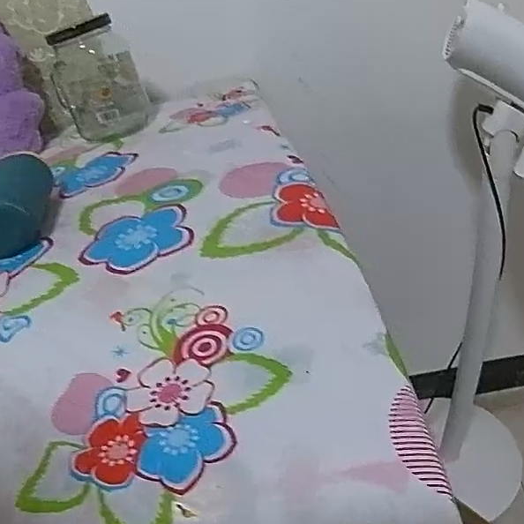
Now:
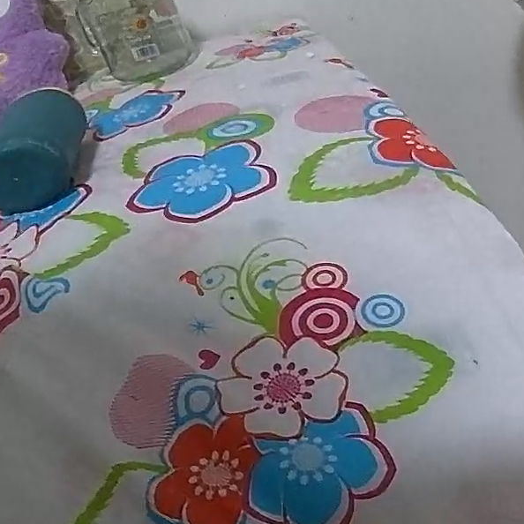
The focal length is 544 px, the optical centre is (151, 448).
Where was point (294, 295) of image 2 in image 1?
[187, 329]
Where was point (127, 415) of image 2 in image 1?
[63, 413]
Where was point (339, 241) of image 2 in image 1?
[228, 288]
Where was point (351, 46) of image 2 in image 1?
[292, 108]
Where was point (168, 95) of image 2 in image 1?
[124, 158]
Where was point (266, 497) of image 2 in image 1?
[148, 463]
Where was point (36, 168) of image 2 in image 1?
[10, 225]
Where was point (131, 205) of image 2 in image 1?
[82, 258]
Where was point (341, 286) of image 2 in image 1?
[222, 322]
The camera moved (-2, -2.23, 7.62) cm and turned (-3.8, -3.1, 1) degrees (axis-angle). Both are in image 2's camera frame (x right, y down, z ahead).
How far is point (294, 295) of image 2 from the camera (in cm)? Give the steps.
In image 1: (187, 329)
Lens distortion: too large to triangulate
Estimated depth ≈ 18.6 cm
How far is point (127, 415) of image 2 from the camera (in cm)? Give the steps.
In image 1: (63, 413)
Lens distortion: small
Corrected for the turn = (63, 413) rotated by (3.8, 3.1, -1) degrees = (92, 378)
Shift in y = 378 − 415 = -37 px
Pixels from centre = 378 − 448 = -70 px
Depth = (focal length × move down − pixels from centre × move ahead) ÷ shift = (544 × (-2.23) − (-70) × 7.62) ÷ (-37) = (-1213.12 − (-533.4)) ÷ (-37) = -679.72 ÷ (-37) = 18.4 cm
